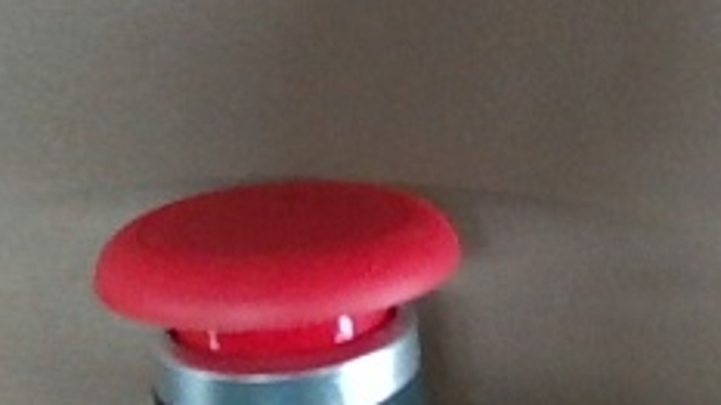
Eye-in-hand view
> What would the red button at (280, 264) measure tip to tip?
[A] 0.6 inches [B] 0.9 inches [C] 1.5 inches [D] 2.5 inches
[C]
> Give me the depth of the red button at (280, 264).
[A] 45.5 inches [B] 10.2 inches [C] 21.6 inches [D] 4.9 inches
[D]
